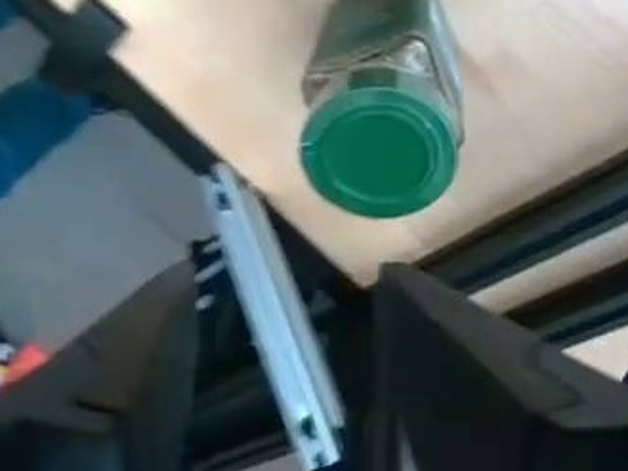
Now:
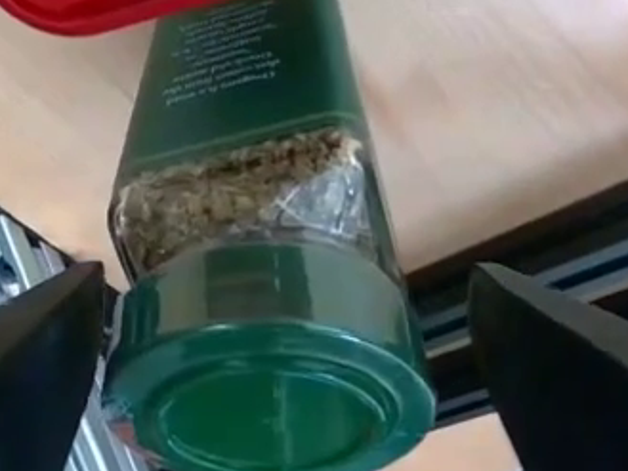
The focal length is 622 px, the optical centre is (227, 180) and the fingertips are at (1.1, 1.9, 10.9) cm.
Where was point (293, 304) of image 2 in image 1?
[387, 84]
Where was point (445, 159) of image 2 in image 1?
[524, 105]
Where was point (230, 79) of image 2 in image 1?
[367, 23]
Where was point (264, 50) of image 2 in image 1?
[384, 11]
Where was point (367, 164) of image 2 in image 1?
[429, 50]
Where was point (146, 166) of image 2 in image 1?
[323, 64]
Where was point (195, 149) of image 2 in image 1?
[349, 53]
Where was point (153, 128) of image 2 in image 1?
[329, 45]
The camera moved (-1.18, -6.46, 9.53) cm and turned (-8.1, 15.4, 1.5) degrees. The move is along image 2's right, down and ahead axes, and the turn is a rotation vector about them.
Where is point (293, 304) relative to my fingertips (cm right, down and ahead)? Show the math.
Same point in image 1: (387, 84)
Lens distortion: small
With the camera's turn undone = (387, 84) rotated by (8.1, -15.4, -1.5) degrees = (215, -7)
Shift in y = -7 - 304 = -311 px
Pixels from centre = -7 - 180 = -187 px
Depth = (focal length · move down - pixels from centre · move ahead) / shift = (622 · (-6.46) - (-187) · 9.53) / (-311) = (-4018.12 - (-1782.11)) / (-311) = -2236.01 / (-311) = 7.2 cm
Right of the camera = (x - centre x) · depth / focal length = (293 - 227) · 7.2 / 622 = 0.8 cm
Down from the camera = (y - centre y) · depth / focal length = (304 - 180) · 7.2 / 622 = 1.4 cm
From the fingertips = (right, down, depth) - fingertips = (0.8, 1.4, 7.2) - (1.1, 1.9, 10.9) = (-0.3, -0.5, -3.7) cm
Between the fingers? maybe
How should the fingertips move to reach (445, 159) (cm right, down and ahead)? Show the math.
Same point in image 1: (524, 105)
Lens distortion: small
With the camera's turn undone = (524, 105) rotated by (8.1, -15.4, -1.5) degrees = (340, 18)
Shift in y = 18 - 159 = -141 px
Pixels from centre = 18 - 180 = -162 px
Depth = (focal length · move down - pixels from centre · move ahead) / shift = (622 · (-6.46) - (-162) · 9.53) / (-141) = (-4018.12 - (-1543.86)) / (-141) = -2474.26 / (-141) = 17.5 cm
Right of the camera = (x - centre x) · depth / focal length = (445 - 227) · 17.5 / 622 = 6.1 cm
Down from the camera = (y - centre y) · depth / focal length = (159 - 180) · 17.5 / 622 = -0.6 cm
From the fingertips = (right, down, depth) - fingertips = (6.1, -0.6, 17.5) - (1.1, 1.9, 10.9) = (5.0, -2.5, 6.6) cm
Between the fingers? no
